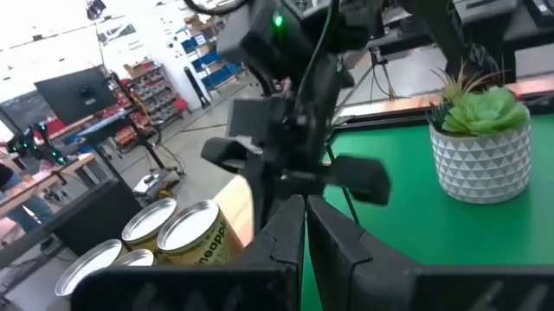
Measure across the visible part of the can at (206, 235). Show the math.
Physical size: about 6.3 cm
Opposite edges: (170, 258), (228, 222)
Size in the image = sqrt((228 - 170)^2 + (258 - 222)^2) = 68 px
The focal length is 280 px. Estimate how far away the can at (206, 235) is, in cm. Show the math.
Depth = focal length * physical size / size in the image = 280 * 6.3 / 68 = 25.9 cm
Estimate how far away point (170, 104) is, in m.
5.701
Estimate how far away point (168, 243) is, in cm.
26.9
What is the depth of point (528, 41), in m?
0.821
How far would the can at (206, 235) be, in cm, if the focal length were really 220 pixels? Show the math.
Depth = focal length * physical size / size in the image = 220 * 6.3 / 68 = 20.4 cm
